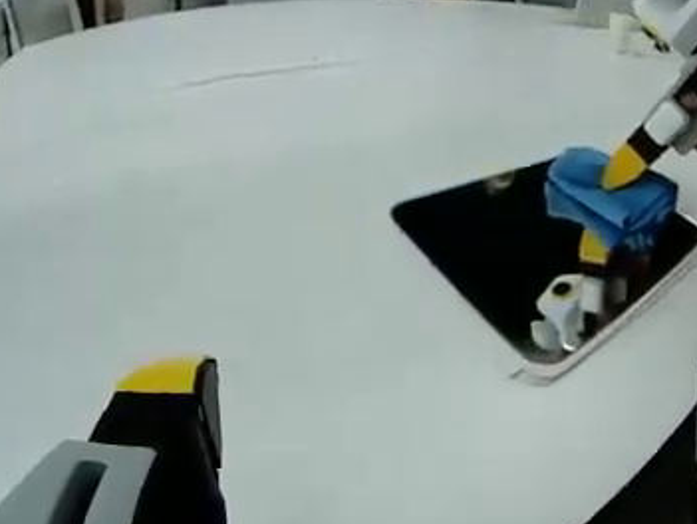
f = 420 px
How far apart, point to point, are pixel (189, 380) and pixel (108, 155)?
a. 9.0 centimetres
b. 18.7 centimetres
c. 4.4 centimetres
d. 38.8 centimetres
d
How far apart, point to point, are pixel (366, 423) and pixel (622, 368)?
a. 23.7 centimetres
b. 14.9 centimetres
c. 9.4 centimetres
b
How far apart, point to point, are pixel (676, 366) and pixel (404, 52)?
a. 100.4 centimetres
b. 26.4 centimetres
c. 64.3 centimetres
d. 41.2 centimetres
c
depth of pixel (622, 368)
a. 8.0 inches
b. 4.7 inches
a
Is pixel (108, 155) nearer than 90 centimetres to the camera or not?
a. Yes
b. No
a
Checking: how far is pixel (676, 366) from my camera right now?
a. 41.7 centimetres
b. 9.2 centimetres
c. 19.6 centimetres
c
